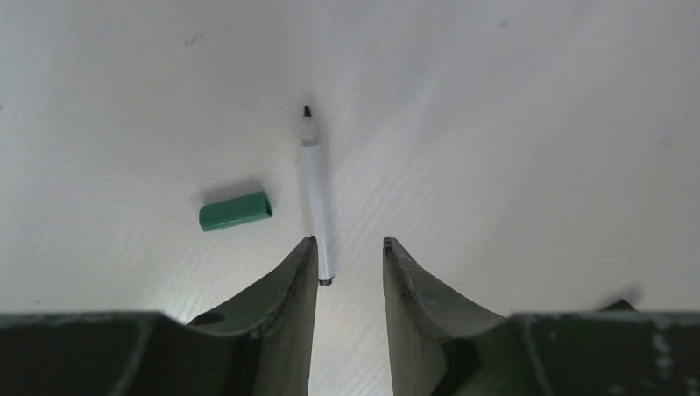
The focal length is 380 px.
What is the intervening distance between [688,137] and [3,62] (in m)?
0.299

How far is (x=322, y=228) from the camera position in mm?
181

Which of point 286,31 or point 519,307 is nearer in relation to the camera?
point 286,31

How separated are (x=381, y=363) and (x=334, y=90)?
157mm

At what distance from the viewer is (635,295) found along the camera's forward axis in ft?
0.710

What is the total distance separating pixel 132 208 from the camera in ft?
0.558

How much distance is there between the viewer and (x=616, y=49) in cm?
16.1

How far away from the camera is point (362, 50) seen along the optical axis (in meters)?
0.152

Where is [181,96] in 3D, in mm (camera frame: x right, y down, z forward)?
(-69, -41, 153)

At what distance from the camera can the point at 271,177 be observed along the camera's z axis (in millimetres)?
170

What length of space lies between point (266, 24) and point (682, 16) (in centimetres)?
17.4

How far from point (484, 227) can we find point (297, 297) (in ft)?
0.420

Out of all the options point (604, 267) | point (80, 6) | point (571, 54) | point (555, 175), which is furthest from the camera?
point (604, 267)

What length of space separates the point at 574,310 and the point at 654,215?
0.068 m

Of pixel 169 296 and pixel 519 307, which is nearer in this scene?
pixel 169 296

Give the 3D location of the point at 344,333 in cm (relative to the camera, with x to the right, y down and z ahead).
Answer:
(-0.3, 7.5, 20.9)

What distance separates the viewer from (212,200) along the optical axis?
171 millimetres

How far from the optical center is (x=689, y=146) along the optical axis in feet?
0.596

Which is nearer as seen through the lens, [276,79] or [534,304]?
[276,79]

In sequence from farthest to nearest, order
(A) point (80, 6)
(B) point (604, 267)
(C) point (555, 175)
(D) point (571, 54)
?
(B) point (604, 267) → (C) point (555, 175) → (D) point (571, 54) → (A) point (80, 6)

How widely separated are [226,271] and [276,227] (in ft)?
0.115

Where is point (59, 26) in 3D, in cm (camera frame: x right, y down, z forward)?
(-10.8, -6.4, 14.0)

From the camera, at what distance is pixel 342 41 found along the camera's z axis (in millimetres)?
151
